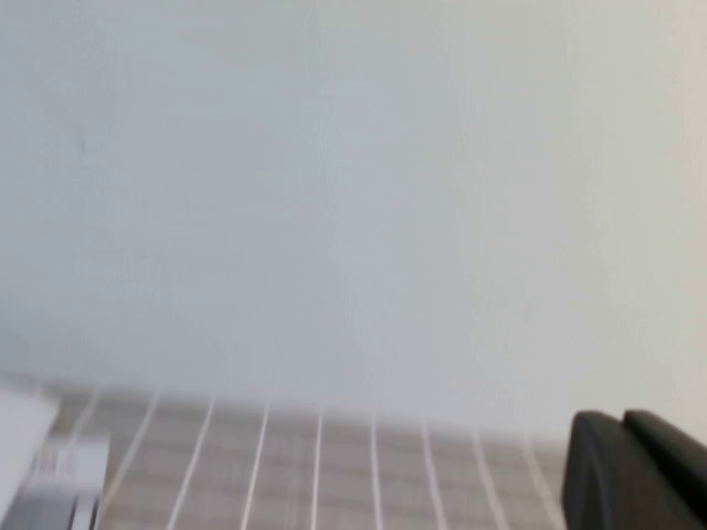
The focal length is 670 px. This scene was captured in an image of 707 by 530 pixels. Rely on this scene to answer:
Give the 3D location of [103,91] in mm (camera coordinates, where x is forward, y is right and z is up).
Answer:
(511, -187, 142)

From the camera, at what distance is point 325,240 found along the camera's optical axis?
565 mm

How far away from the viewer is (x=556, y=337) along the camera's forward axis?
599 millimetres

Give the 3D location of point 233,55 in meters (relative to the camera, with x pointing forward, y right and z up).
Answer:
(0.501, -0.087, 0.166)

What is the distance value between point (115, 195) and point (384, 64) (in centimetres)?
24.0

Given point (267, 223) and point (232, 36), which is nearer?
point (232, 36)

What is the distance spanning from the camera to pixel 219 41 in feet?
1.63

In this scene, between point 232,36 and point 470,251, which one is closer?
point 232,36

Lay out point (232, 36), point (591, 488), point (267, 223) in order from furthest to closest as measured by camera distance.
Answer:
point (267, 223) → point (232, 36) → point (591, 488)

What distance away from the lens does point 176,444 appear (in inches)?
19.72

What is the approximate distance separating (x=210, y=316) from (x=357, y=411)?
15.4 centimetres

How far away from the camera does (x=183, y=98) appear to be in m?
0.52

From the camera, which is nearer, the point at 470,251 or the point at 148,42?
the point at 148,42

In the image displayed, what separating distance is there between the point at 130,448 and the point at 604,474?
17.66 inches

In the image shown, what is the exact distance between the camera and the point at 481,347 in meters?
0.60

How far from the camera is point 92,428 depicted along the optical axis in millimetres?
486

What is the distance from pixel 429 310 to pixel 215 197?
20.8cm

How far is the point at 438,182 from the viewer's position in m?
0.55

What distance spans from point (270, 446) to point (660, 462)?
1.469 feet

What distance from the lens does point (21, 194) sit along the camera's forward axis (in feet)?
1.79

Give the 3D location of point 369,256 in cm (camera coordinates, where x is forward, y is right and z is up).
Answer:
(57.2, 1.6, 1.9)

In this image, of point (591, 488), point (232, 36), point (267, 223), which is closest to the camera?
point (591, 488)

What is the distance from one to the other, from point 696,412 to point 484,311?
8.86 inches
